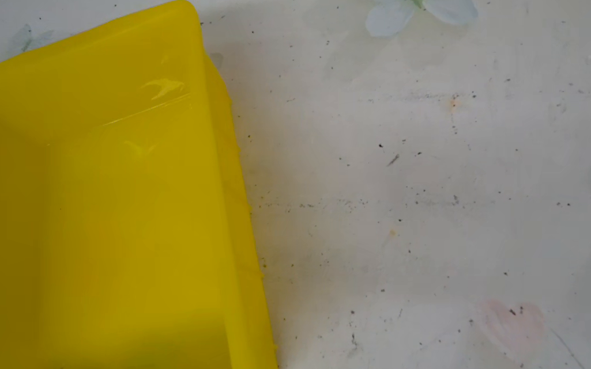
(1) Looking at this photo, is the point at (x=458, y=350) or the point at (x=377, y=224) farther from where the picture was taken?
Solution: the point at (x=377, y=224)
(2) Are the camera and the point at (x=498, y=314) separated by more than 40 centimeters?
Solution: no
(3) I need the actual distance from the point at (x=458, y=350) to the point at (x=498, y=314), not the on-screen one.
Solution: 3.2 centimeters
